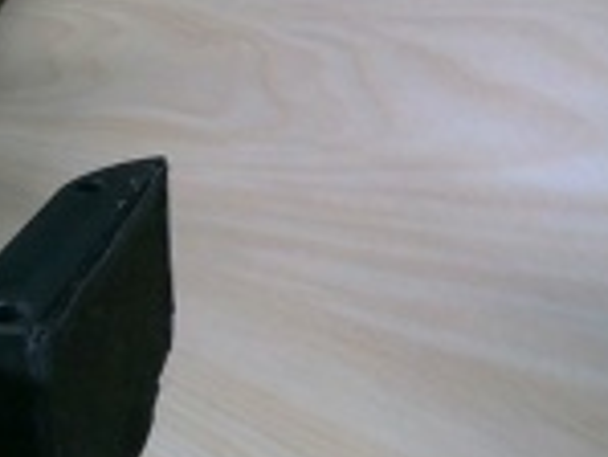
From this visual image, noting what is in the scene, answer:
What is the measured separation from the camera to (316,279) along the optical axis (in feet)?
0.711

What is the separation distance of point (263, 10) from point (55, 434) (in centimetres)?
22.4

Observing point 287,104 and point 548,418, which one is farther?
point 287,104

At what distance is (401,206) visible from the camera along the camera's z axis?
208 millimetres

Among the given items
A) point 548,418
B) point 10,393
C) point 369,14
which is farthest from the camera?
point 369,14

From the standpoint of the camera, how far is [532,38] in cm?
20.1

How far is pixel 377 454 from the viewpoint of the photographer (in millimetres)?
185

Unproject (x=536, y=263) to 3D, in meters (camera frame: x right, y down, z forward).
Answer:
(0.047, 0.007, 0.178)

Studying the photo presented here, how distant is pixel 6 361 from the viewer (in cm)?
6.9

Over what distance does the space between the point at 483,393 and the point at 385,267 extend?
41 millimetres

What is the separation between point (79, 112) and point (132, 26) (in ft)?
0.123

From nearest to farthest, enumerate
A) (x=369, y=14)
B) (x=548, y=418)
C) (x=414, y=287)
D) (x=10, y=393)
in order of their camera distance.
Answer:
1. (x=10, y=393)
2. (x=548, y=418)
3. (x=414, y=287)
4. (x=369, y=14)

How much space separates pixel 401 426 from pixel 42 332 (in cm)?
12.6

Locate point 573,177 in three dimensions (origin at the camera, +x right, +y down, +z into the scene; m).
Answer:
(0.056, -0.011, 0.180)

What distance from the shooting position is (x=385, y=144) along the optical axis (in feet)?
0.720

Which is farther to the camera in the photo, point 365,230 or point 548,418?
point 365,230

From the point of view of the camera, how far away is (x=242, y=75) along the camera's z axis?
10.69 inches

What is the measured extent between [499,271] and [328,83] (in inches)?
3.33

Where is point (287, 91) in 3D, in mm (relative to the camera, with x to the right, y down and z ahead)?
(-4, -39, 253)

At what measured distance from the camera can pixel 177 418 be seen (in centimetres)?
22.9

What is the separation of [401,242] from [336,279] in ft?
0.063

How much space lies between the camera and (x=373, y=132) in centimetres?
22.4
